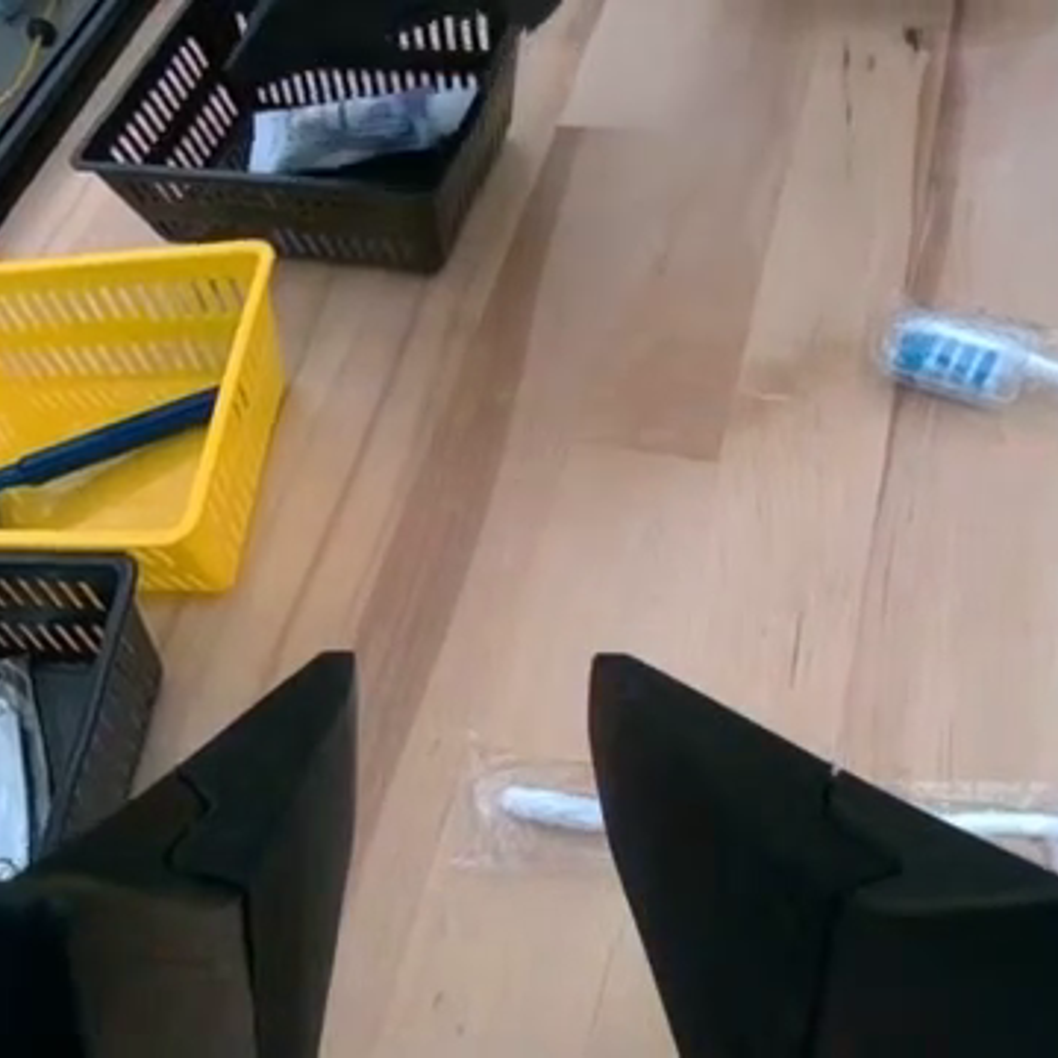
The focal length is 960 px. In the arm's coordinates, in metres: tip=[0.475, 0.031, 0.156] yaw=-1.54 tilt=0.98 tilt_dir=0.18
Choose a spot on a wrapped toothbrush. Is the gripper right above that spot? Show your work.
Wrapped toothbrush: at (1033, 827)
Where the gripper would land: (573, 973)
Error right in the image ≈ 0.110 m
Error up in the image ≈ 0.025 m
Image right, in the arm's axes = (cos(yaw), sin(yaw)) = (cos(-1.54), sin(-1.54)) = (0.031, -1.000)
Image up, in the arm's axes = (-sin(yaw), cos(yaw)) = (1.000, 0.031)
Move = error right × image right + error up × image up = 0.110 × (0.031, -1.000) + 0.025 × (1.000, 0.031) = (0.028, -0.109) m
Goal = tip + move = (0.475, 0.031) + (0.028, -0.109) = (0.503, -0.078) m
Distance to move = √(0.028² + (-0.109)²) = 0.113 m
Lined up (within 0.02 m)? 0.113 ≥ 0.02, so no
